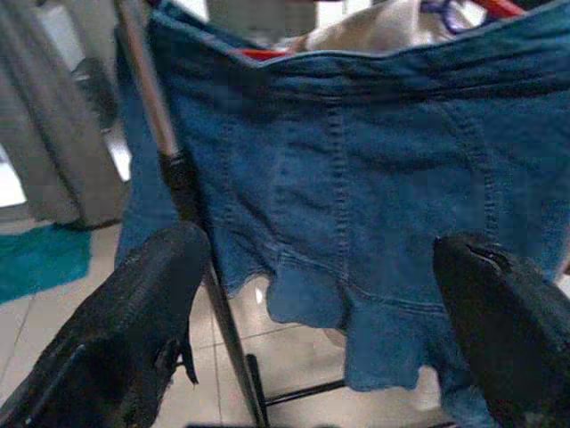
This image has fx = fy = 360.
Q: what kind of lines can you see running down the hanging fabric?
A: there are stitched seams running down it.
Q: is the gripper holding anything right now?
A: no, the gripper's fingers are open and don't seem to be holding anything.
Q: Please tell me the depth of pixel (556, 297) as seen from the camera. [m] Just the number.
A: 0.066
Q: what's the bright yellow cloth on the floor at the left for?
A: the cloth on the floor at the left is teal, not yellow, and the photo doesn't show what it's for.
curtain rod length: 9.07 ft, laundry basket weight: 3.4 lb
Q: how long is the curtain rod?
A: 9.07 ft
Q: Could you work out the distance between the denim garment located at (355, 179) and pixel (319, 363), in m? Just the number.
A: 0.746
